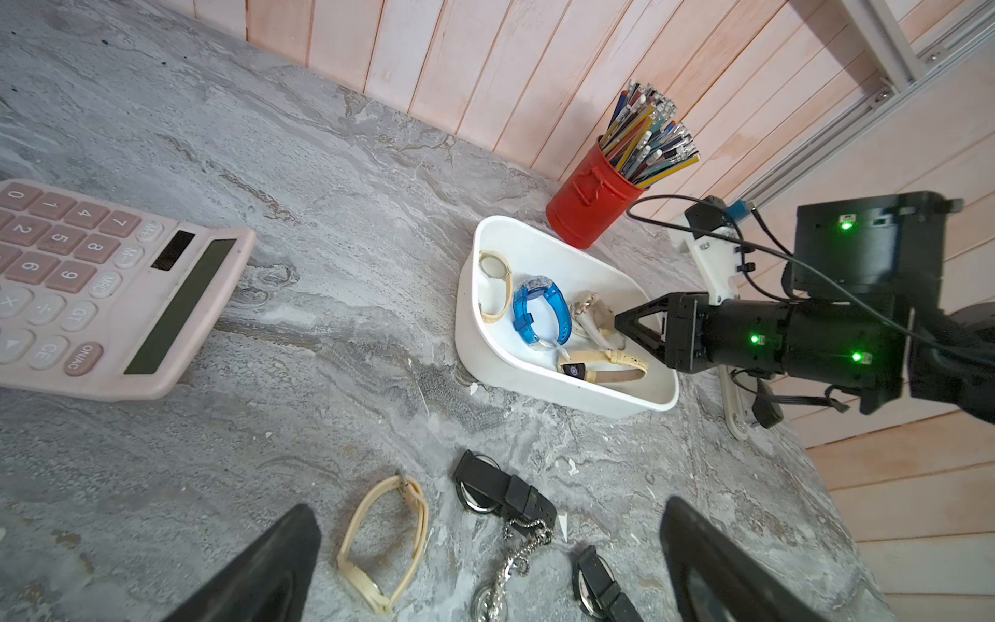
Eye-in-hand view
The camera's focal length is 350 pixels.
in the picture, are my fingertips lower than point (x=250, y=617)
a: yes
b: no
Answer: b
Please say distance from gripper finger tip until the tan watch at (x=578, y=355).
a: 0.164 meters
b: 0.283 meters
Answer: b
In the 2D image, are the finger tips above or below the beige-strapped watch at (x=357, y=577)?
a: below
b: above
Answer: b
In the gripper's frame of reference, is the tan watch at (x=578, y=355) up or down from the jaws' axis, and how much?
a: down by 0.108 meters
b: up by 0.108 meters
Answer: a
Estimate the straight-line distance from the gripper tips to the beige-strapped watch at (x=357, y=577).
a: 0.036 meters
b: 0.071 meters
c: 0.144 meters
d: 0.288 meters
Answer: c
